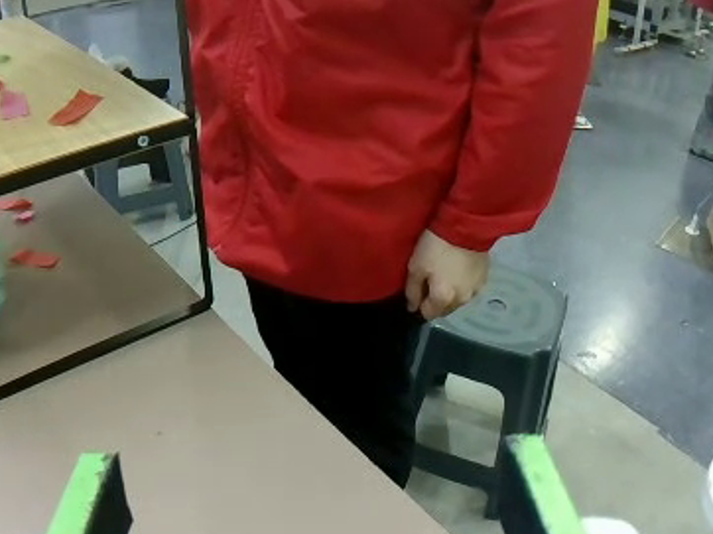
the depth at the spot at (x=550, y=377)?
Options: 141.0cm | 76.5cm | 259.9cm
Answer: 141.0cm
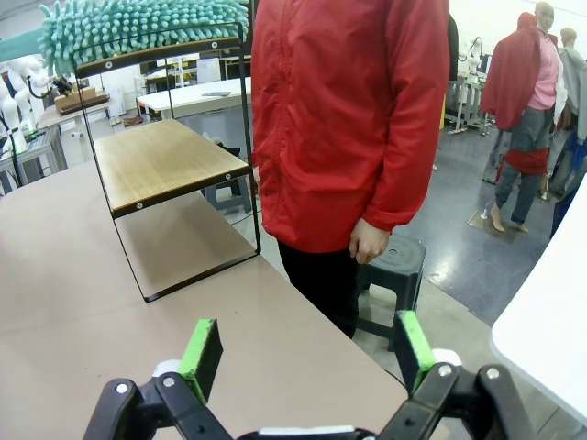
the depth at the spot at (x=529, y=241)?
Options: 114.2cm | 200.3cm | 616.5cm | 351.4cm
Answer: 200.3cm
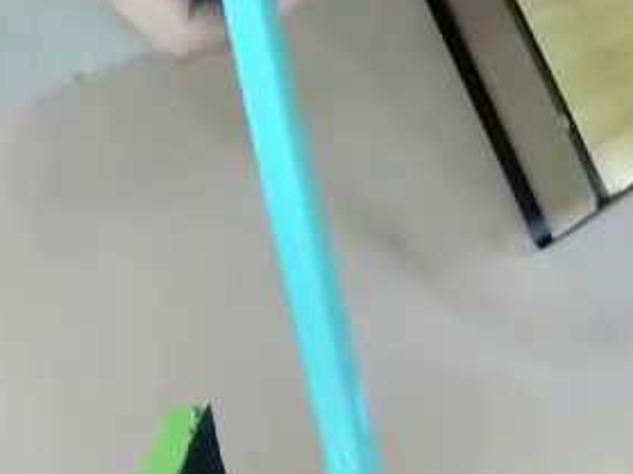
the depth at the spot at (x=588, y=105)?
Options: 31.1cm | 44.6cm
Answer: 31.1cm
